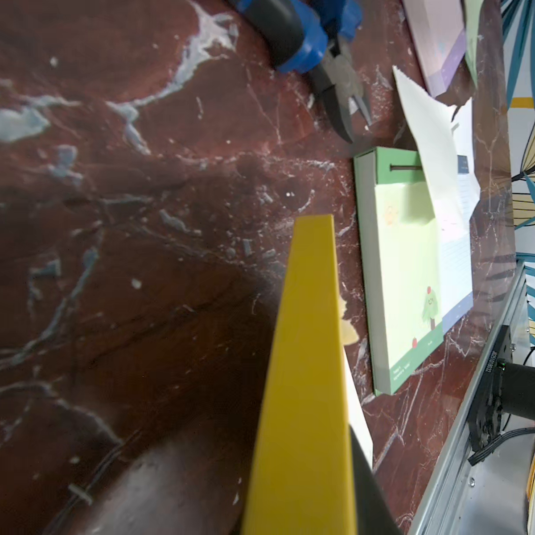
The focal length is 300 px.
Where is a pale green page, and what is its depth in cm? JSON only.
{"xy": [404, 205], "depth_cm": 19.8}
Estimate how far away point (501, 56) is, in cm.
46.4
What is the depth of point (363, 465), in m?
0.076
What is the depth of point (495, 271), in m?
0.454
